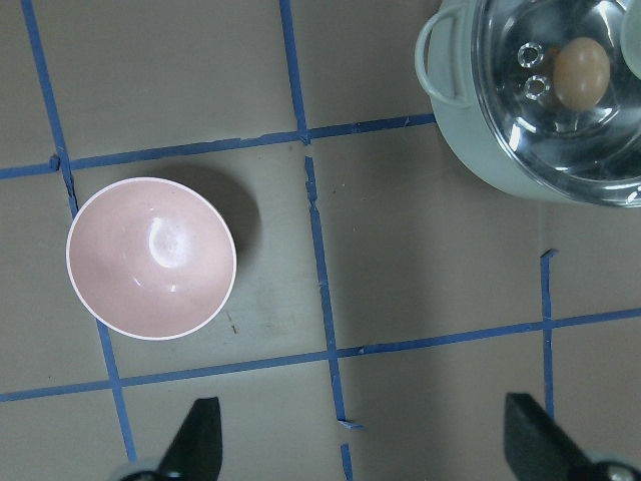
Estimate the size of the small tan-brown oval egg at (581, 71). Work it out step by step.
Real size ≈ 6.0 cm
Opposite edges: (581, 37), (581, 110)
Size in pixels = 110 - 37 = 73 px
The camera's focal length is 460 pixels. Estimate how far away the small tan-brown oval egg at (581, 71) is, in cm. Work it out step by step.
Distance = focal length · real size / size in pixels = 460 · 6.0 / 73 = 37.8 cm
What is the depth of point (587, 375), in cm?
52.5
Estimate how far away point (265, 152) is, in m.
0.464
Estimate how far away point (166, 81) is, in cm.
44.7
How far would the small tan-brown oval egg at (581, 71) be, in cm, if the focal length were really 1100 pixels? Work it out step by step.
Distance = focal length · real size / size in pixels = 1100 · 6.0 / 73 = 90.4 cm
